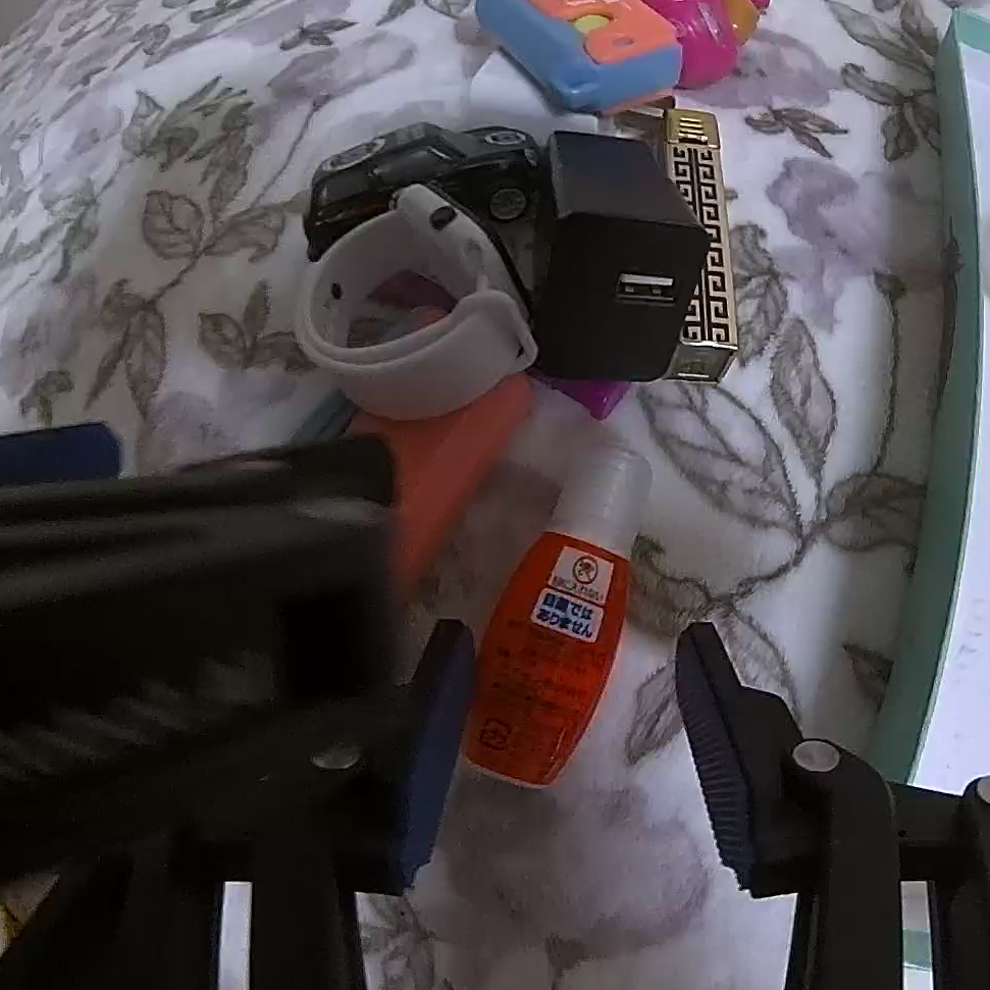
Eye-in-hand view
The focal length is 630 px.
**Question:** With fingers that open to 3.6 cm, is the orange bottle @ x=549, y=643 narrow enough for the gripper to close around it? Reply YES or NO.
**Answer:** YES

**Question:** For reaching the orange bottle, does the flowered cloth @ x=90, y=248 go up or down in the picture?
**Answer:** down

**Question:** For the orange bottle, the stationary target, which direction must the flowered cloth @ x=90, y=248 be moved horizontally in the image?
**Answer:** right

